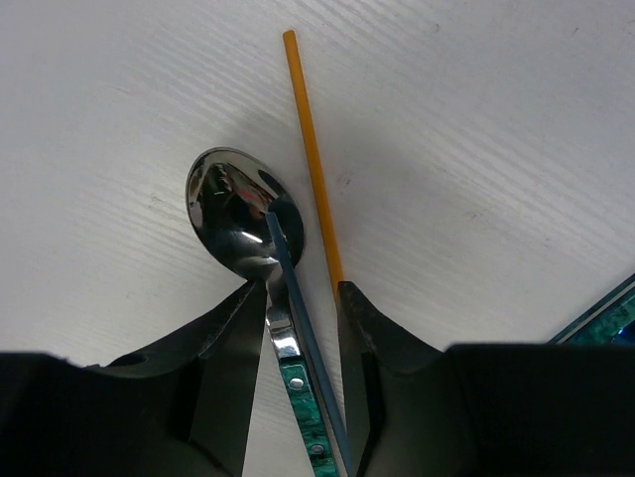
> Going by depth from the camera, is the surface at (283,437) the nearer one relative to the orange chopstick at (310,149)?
nope
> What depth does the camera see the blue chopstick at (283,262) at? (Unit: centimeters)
15.0cm
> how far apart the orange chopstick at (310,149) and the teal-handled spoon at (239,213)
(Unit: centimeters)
3.5cm
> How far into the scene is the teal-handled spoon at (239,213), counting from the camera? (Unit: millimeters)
140mm
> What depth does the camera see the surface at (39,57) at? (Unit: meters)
0.133m
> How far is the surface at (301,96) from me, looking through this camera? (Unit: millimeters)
137mm
